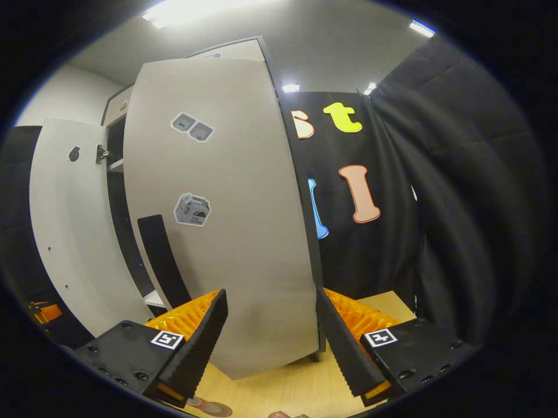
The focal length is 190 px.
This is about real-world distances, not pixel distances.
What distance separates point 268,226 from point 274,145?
0.15m

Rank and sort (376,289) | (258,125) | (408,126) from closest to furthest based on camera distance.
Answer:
(258,125) → (408,126) → (376,289)

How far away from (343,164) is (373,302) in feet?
2.57

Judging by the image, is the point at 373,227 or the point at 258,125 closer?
the point at 258,125

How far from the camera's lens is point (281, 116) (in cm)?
28.5

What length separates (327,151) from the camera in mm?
843

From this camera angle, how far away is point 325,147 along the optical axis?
847 mm

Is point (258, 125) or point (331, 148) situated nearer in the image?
point (258, 125)

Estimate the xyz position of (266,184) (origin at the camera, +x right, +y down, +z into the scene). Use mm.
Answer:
(-19, -44, 288)

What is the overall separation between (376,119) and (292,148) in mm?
970

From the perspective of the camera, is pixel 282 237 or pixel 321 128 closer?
pixel 282 237

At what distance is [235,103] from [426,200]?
0.89 metres

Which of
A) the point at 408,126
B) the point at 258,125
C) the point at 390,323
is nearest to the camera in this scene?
the point at 390,323

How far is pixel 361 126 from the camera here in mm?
900

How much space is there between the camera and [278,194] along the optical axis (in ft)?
0.96

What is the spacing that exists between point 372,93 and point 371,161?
1.857 ft

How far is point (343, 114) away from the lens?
90.5 centimetres

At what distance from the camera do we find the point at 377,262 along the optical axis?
2.707 feet

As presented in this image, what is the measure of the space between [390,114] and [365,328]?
113.9 centimetres

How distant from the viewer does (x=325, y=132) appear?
86.5 centimetres

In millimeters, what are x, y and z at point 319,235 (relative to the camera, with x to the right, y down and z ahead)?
(175, 129, 766)

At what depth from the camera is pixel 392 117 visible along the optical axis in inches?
30.45

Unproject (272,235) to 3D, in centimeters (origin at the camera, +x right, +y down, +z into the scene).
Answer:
(-1.0, 4.8, 29.6)
